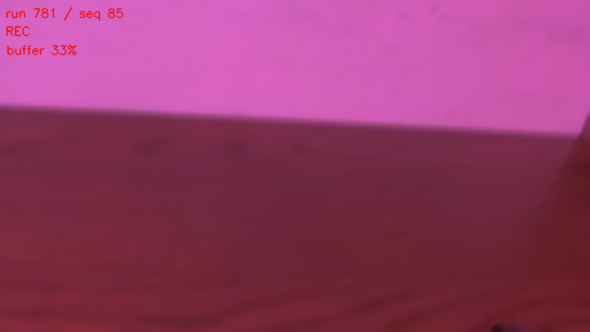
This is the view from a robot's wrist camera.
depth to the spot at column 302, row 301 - 35.9cm
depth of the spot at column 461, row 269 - 42.6cm
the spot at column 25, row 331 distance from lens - 28.9cm
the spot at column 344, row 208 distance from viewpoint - 47.5cm
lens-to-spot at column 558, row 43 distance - 65.2cm
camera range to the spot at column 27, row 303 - 30.7cm
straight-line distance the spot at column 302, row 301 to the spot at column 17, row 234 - 21.3cm
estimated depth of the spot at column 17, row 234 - 36.4cm
